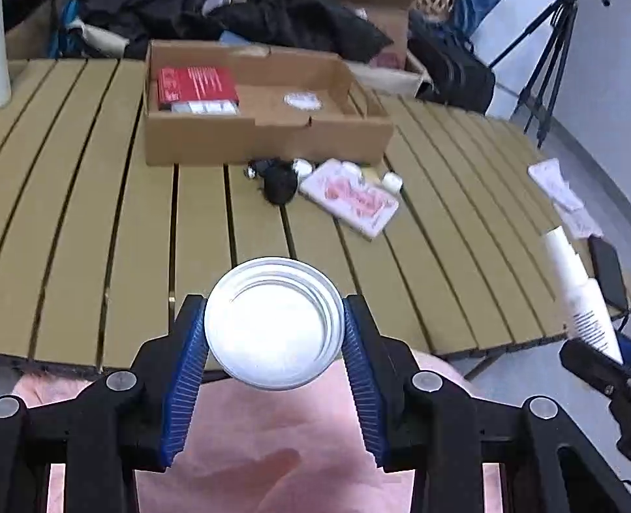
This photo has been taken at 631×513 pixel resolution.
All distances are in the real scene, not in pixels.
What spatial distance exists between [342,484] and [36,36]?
955 millimetres

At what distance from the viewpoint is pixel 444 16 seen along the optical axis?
0.967 metres

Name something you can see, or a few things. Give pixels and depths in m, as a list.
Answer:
- round white lid (272,332): 0.113 m
- slatted table (28,205): 0.327 m

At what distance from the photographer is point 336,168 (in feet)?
1.545

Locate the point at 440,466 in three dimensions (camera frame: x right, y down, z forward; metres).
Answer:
(0.021, 0.035, 0.058)

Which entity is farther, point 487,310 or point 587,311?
point 487,310

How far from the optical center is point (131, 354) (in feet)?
0.918

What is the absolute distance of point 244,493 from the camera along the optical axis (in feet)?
0.602

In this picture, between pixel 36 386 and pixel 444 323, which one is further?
pixel 444 323

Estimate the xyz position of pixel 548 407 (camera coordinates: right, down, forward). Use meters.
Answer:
(0.049, 0.033, 0.070)

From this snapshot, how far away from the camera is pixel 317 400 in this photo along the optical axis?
0.678 feet

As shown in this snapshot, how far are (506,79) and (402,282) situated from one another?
128.7 centimetres

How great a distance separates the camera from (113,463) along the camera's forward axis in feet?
0.177

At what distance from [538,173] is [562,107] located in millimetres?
2103

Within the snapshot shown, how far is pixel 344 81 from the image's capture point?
611 mm

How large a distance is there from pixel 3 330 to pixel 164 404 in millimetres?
279

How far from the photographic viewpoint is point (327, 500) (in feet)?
0.567

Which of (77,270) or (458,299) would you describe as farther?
(458,299)
